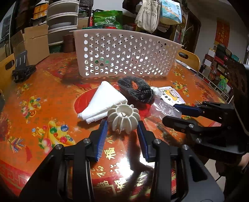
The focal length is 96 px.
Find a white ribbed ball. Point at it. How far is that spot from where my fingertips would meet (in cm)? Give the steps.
Where the fingertips would meet: pixel (121, 123), depth ≈ 13.1 cm
White ribbed ball: pixel (123, 118), depth ≈ 10.5 cm
Forward = object depth − fingertip depth = 10.5 − 13.1 = -2.6 cm
Right of the fingertips ≈ 0.2 cm
Down from the fingertips ≈ -1.2 cm
Straight-line distance = √(forward² + right² + down²) = √((-2.6)² + 0.2² + (-1.2)²) = 2.9 cm
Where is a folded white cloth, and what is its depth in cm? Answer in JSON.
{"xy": [102, 102], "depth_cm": 13.8}
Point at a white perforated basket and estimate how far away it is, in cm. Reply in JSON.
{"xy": [124, 54], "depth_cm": 19.5}
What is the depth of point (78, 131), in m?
0.122
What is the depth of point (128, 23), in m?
1.052
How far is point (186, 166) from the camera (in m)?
0.042
